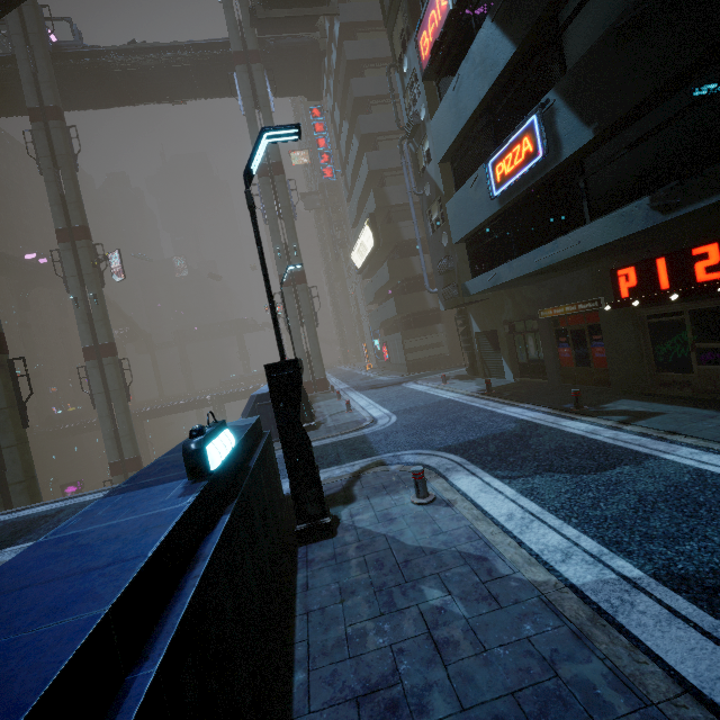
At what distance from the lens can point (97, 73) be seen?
1158 inches

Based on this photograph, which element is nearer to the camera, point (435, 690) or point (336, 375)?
point (435, 690)

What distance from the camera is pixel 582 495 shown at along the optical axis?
18.8ft

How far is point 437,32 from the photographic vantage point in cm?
1147

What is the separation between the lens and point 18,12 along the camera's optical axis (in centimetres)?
2634

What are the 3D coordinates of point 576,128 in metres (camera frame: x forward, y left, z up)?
(7.21, -4.34, 4.63)

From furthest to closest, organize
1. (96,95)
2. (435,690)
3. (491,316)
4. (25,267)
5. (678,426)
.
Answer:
(25,267) → (96,95) → (491,316) → (678,426) → (435,690)

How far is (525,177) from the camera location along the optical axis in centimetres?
889

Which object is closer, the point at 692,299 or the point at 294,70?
the point at 692,299

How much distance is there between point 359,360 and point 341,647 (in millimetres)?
70264

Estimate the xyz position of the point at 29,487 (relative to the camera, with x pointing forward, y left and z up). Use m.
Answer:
(17.27, 15.84, -6.12)

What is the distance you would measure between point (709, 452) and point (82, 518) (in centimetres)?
919

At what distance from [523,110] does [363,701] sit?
1164 cm

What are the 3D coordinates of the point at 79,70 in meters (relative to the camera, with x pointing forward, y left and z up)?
(28.78, 22.44, 23.16)

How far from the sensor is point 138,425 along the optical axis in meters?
62.4

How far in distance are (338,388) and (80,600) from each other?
27.5 metres

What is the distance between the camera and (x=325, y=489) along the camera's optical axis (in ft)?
26.7

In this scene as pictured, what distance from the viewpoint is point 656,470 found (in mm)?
6035

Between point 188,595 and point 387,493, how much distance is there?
535cm

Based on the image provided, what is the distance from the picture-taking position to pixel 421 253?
62.6 feet

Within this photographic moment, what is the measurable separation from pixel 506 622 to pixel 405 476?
438cm

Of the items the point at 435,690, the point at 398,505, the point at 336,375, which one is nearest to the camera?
the point at 435,690

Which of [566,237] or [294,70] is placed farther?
[294,70]
